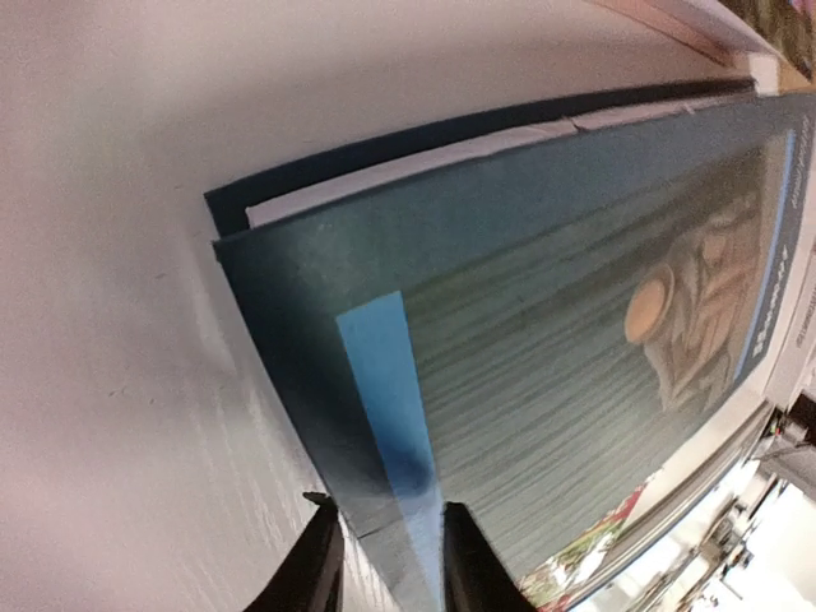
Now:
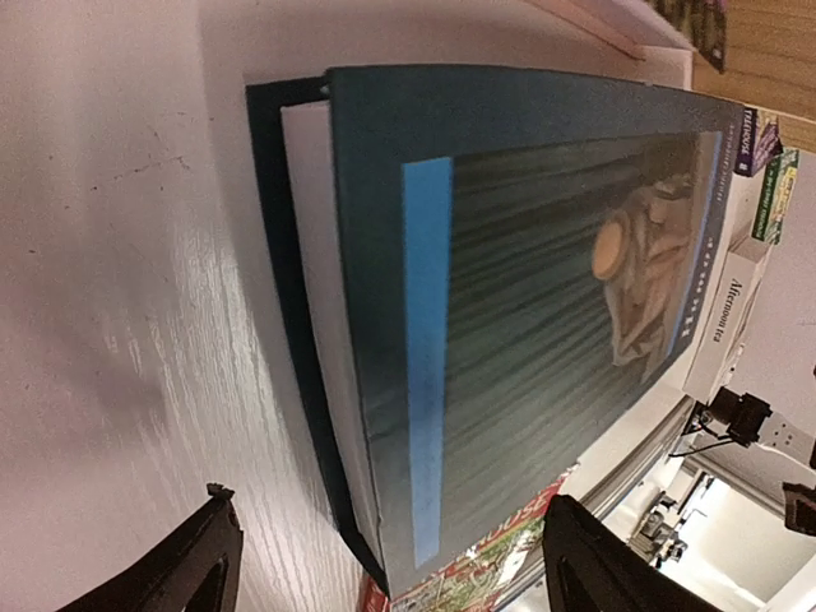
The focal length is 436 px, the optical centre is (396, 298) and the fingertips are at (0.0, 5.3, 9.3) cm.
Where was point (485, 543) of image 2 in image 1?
[568, 544]
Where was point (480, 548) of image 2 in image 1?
[560, 551]
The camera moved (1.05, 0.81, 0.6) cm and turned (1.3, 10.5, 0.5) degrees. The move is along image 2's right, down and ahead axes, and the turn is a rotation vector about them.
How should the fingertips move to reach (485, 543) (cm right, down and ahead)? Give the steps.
Match in image 1: (568, 544)
Lens distortion: too large to triangulate
Depth ≈ 22.7 cm
Right of the camera ≈ 5.3 cm
Down from the camera ≈ 14.6 cm
Offset = (right, down, depth) − fingertips = (5.3, 14.6, 22.7) − (0.0, 5.3, 9.3) = (5.3, 9.3, 13.4) cm
Between the fingers? no
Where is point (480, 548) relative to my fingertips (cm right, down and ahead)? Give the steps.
Match in image 1: (560, 551)
Lens distortion: too large to triangulate
Depth ≈ 22.6 cm
Right of the camera ≈ 5.0 cm
Down from the camera ≈ 14.9 cm
Offset = (right, down, depth) − fingertips = (5.0, 14.9, 22.6) − (0.0, 5.3, 9.3) = (5.0, 9.6, 13.3) cm
Between the fingers? no
